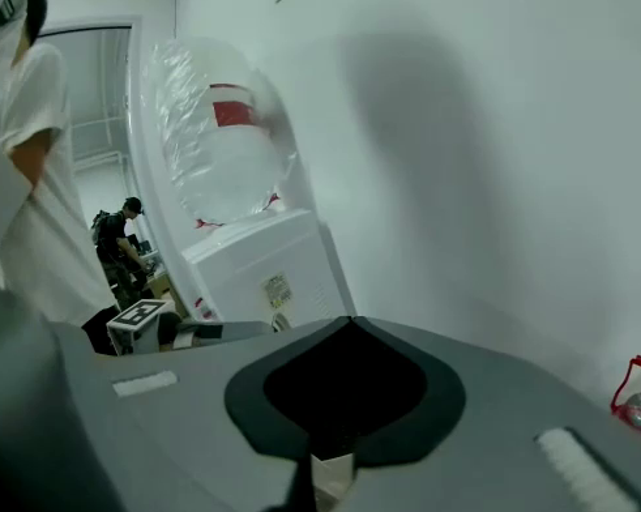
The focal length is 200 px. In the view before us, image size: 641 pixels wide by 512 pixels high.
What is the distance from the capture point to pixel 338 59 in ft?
0.87

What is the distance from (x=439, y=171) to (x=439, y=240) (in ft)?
0.41

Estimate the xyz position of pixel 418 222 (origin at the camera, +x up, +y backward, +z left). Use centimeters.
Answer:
(5.7, -32.4, -17.6)

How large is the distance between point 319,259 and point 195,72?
1.574 feet

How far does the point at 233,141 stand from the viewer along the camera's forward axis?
0.34 meters

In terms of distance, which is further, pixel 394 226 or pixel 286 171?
pixel 286 171

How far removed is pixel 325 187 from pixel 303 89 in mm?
228

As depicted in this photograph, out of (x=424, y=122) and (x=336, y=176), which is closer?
(x=424, y=122)

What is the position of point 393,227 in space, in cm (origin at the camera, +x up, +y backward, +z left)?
(5.3, -36.2, -14.1)

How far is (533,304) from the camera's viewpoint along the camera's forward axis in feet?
0.78

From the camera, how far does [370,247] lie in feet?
1.38

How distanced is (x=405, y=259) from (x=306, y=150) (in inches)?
12.85

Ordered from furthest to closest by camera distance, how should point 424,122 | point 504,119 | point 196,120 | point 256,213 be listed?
point 256,213, point 196,120, point 424,122, point 504,119

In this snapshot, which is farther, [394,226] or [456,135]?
[394,226]

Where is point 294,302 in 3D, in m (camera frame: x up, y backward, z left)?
(-0.096, -0.417, 0.055)

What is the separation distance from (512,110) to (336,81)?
31.6cm

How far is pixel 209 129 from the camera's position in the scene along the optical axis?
1.023 feet

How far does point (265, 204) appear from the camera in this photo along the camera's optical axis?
0.44 metres

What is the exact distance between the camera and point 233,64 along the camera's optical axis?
30.6 cm

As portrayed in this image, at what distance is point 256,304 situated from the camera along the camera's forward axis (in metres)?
0.36

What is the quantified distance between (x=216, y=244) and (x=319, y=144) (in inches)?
11.31

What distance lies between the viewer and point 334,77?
0.953 ft

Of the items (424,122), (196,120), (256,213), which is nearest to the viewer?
(424,122)
